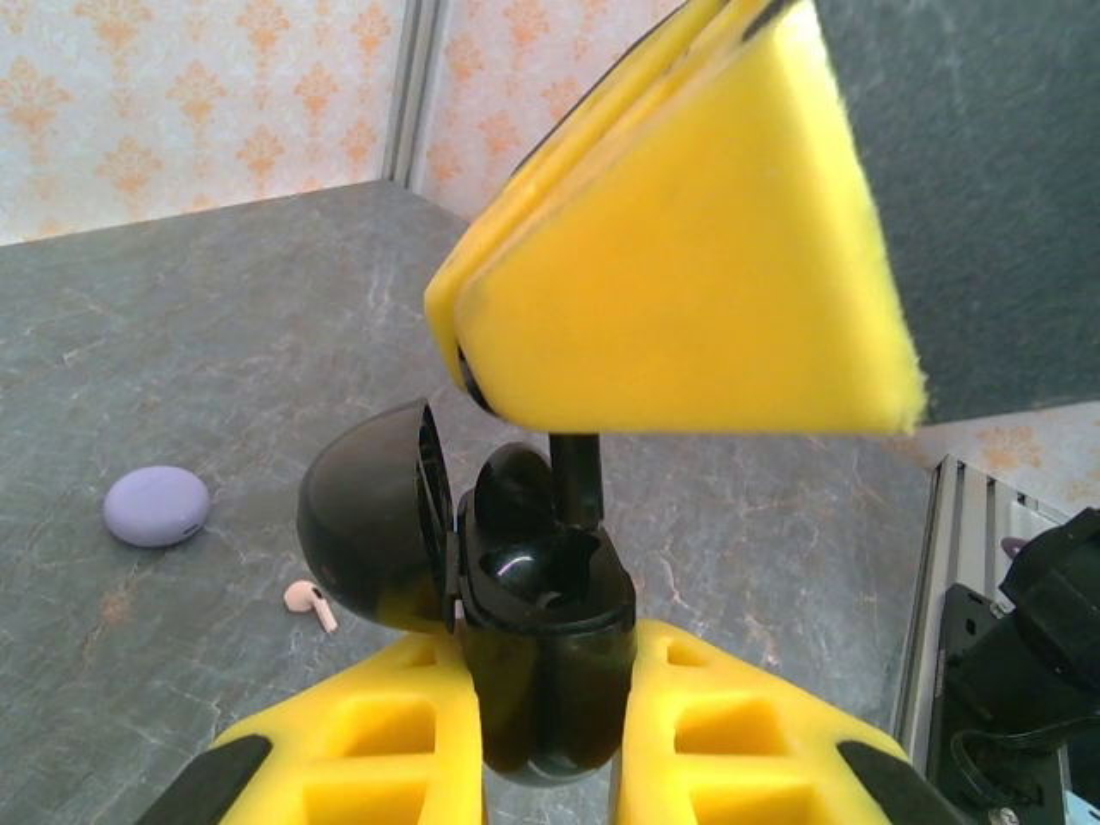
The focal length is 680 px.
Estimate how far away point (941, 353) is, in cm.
5.6
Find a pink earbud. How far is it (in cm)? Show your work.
Location: (310, 602)
Edges: (288, 589), (334, 616)
Size in pixels = √((334 - 288)² + (616 - 589)²) = 53 px
Physical size ≈ 2.8 cm
Depth = focal length × physical size / size in pixels = 680 × 2.8 / 53 = 35.9 cm
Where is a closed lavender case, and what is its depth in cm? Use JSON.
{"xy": [157, 507], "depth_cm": 34.9}
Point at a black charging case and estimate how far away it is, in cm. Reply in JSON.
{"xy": [540, 592], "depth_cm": 8.0}
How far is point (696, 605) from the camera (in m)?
0.43
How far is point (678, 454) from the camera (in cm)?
54.9
